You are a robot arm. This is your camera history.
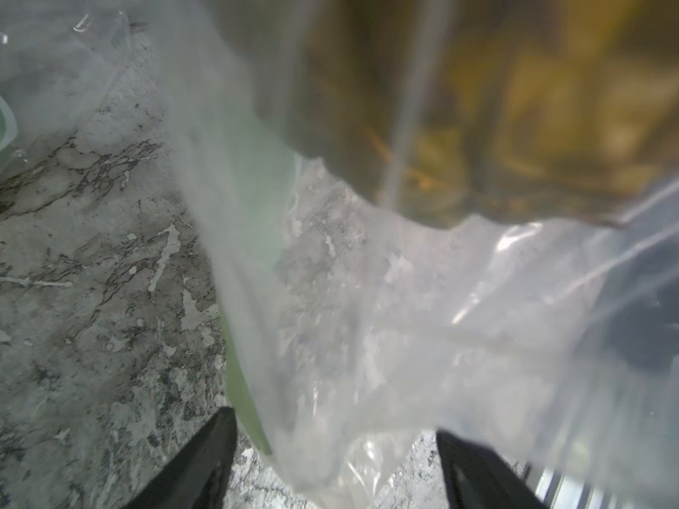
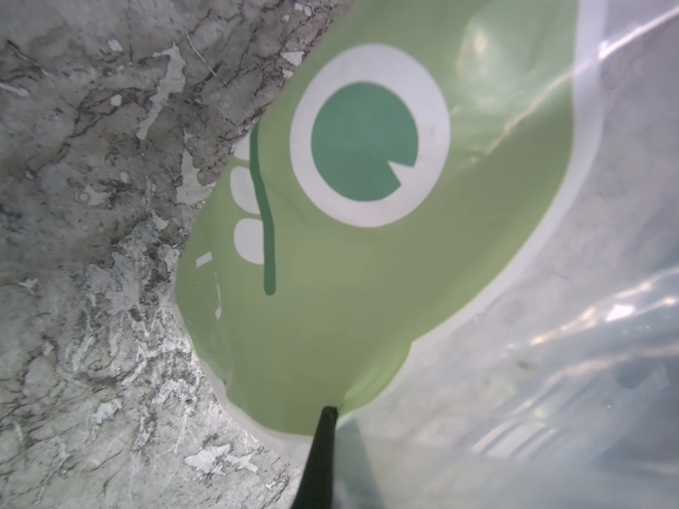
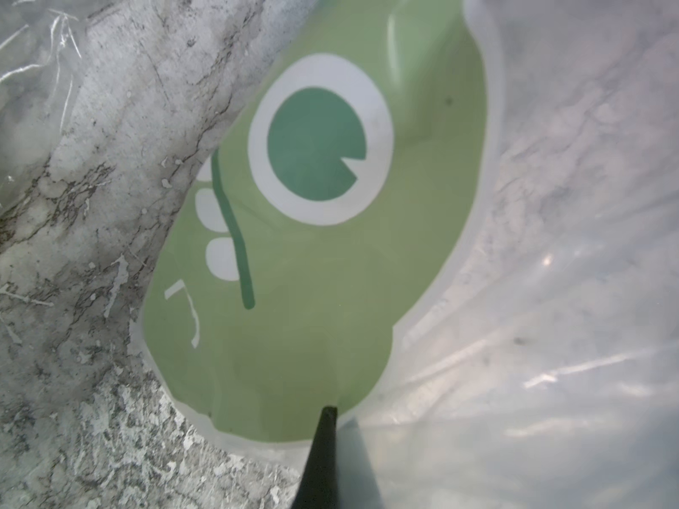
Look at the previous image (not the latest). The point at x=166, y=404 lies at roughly 16.1 cm from the camera.
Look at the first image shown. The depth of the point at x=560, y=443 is 25.1 cm.
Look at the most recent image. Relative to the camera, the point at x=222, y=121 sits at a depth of 21.6 cm.
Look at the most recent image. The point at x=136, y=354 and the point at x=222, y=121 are 18.0 cm apart.
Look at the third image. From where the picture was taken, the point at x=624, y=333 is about 20.2 cm away.
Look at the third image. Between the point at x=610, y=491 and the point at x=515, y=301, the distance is 13.8 cm.
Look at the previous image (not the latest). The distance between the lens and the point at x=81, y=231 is 13.8 cm.
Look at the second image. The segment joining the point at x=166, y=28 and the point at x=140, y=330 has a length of 14.5 cm.
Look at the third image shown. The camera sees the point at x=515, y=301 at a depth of 20.6 cm.
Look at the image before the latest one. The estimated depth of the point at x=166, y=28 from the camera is 14.0 cm.
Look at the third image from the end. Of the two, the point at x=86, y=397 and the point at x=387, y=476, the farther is the point at x=387, y=476.
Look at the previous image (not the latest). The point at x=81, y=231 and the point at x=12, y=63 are 7.1 cm apart.
